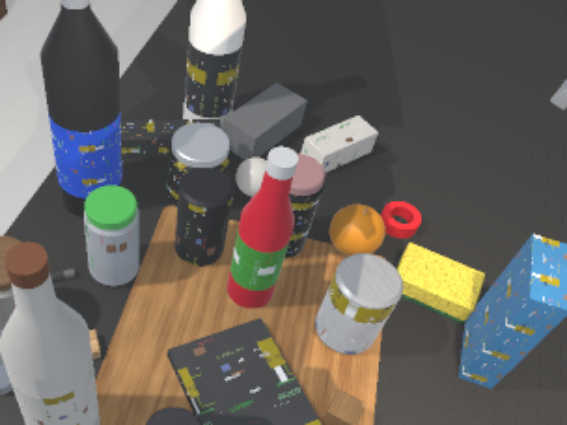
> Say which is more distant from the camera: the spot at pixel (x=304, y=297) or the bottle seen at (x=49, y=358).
The spot at pixel (x=304, y=297)
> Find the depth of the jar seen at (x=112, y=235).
69.0 centimetres
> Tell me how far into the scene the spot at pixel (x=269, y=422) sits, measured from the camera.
67.5 centimetres
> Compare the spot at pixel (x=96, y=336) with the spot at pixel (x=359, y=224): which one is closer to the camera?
The spot at pixel (x=96, y=336)
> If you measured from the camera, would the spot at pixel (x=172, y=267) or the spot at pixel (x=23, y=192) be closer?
The spot at pixel (x=172, y=267)
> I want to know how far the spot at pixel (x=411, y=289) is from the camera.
82.6 centimetres
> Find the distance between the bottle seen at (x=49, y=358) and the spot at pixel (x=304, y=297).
40.2 centimetres
